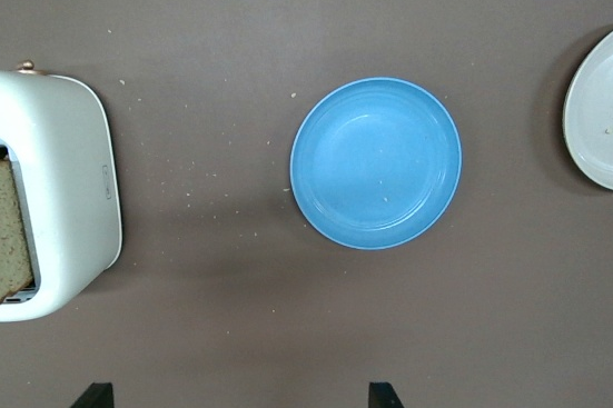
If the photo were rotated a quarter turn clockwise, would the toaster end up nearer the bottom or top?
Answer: Top
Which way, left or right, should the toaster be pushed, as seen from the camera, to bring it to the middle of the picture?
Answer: Right
